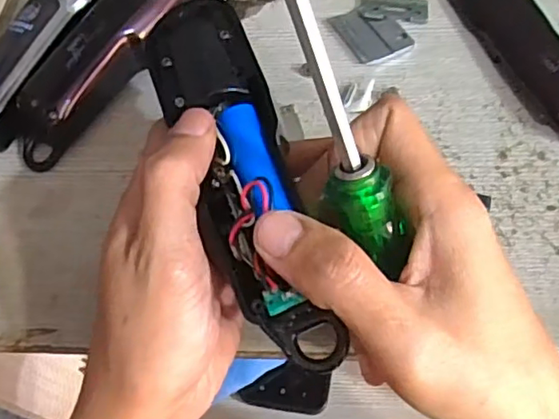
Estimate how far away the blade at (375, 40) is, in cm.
36.7
